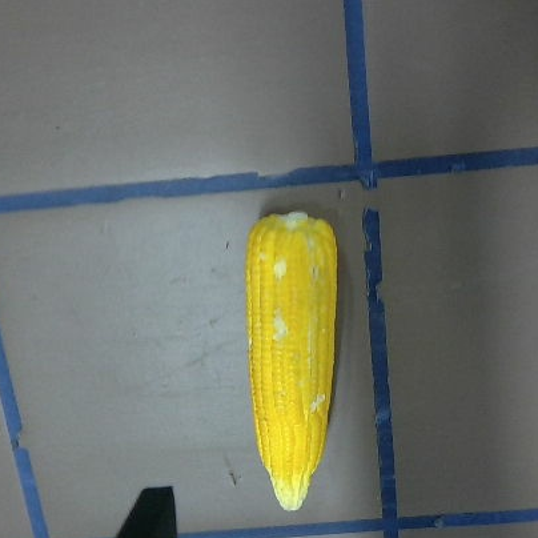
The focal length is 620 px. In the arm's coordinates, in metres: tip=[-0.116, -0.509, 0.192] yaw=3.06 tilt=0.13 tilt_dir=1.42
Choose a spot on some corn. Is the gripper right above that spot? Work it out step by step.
Corn: pixel (290, 256)
Going straight down, the gripper lands at: (338, 301)
Gap right in the image ≈ -0.024 m
Gap up in the image ≈ 0.029 m
Image right, in the arm's axes = (cos(yaw), sin(yaw)) = (cos(3.06), sin(3.06)) = (-0.997, 0.082)
Image up, in the arm's axes = (-sin(yaw), cos(yaw)) = (-0.082, -0.997)
Move = gap right × image right + gap up × image up = -0.024 × (-0.997, 0.082) + 0.029 × (-0.082, -0.997) = (0.022, -0.031) m
Target = tip + move = (-0.116, -0.509) + (0.022, -0.031) = (-0.094, -0.540) m
Distance to move = √(0.022² + (-0.031)²) = 0.038 m
Lined up (within 0.02 m)? 0.038 ≥ 0.02, so no
